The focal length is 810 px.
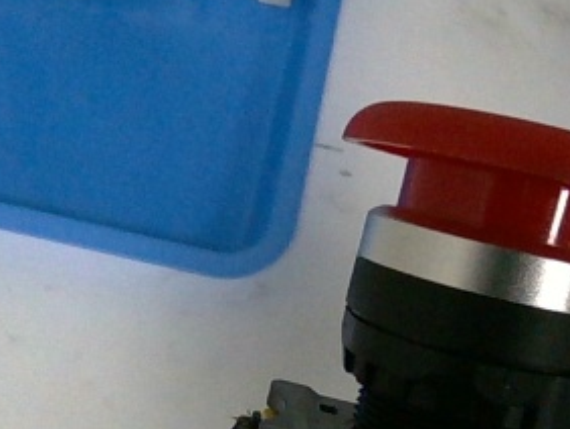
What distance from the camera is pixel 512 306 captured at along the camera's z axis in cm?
7.9

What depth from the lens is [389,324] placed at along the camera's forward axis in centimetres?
8.3

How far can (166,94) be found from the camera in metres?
0.47

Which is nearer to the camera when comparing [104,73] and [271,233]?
[271,233]

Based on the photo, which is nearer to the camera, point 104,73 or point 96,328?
point 96,328

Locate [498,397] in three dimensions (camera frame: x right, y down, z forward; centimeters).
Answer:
(2.1, 1.8, 7.8)

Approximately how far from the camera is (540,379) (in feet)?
0.26

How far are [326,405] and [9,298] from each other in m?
0.34

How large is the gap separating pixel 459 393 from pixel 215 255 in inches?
12.64

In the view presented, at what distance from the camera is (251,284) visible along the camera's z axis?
42.1cm

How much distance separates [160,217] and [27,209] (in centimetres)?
7.0

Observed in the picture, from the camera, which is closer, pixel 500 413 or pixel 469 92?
pixel 500 413

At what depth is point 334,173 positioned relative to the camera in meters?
0.46

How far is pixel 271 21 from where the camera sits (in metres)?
0.50

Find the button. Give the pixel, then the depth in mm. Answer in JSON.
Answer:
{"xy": [486, 280], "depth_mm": 79}

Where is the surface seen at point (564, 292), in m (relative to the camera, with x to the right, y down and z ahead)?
(0.028, 0.008, 0.079)

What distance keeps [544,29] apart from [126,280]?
328 millimetres

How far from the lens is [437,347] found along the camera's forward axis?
0.08 metres
